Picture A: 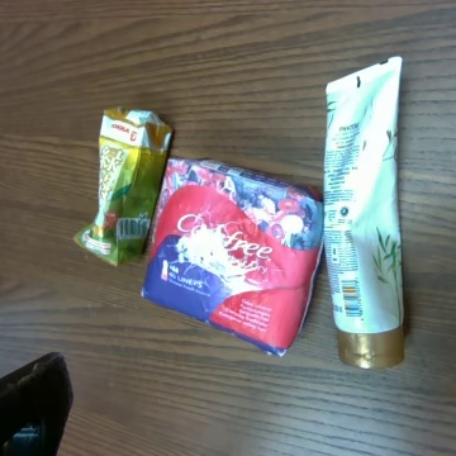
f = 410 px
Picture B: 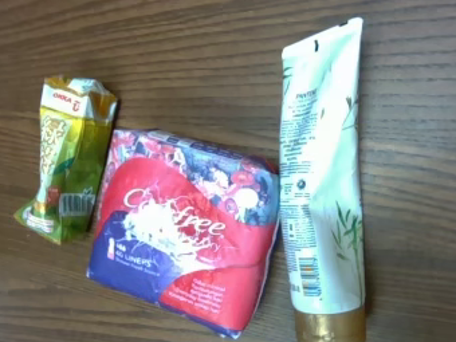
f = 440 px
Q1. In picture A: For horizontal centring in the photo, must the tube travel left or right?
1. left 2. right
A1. 1

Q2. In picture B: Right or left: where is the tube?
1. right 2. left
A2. 1

